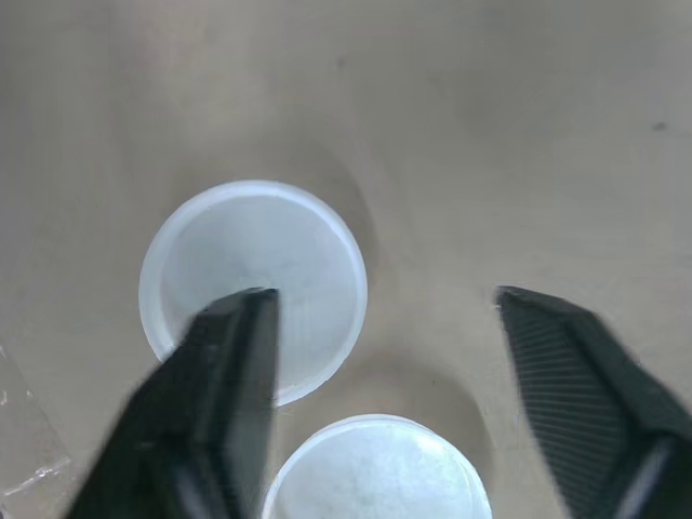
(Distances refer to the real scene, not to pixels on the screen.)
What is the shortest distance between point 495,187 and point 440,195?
1.7 centimetres

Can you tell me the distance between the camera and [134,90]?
0.447 feet

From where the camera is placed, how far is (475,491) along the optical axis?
12.2 centimetres

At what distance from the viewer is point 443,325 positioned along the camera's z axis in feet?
0.429

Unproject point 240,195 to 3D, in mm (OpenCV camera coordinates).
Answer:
(-32, -20, 127)

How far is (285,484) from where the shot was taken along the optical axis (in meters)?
0.126

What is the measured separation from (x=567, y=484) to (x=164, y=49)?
0.522 feet

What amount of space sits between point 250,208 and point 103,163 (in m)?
0.052

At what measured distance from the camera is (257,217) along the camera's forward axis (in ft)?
0.416

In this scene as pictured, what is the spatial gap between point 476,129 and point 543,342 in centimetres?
7.8

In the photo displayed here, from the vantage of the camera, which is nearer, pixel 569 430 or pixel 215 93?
pixel 569 430

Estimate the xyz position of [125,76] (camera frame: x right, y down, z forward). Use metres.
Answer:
(-0.072, -0.060, 0.137)

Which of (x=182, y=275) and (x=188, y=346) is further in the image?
(x=182, y=275)

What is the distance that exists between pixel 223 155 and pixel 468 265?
3.31 inches

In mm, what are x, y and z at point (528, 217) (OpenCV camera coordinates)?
(56, -13, 132)

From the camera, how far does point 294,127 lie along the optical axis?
134 millimetres

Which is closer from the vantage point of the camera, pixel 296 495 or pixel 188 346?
pixel 188 346

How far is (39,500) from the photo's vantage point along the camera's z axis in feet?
0.429

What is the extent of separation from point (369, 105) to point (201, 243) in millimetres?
67

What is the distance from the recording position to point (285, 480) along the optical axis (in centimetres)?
12.6

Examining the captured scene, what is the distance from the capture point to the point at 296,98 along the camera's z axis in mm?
135
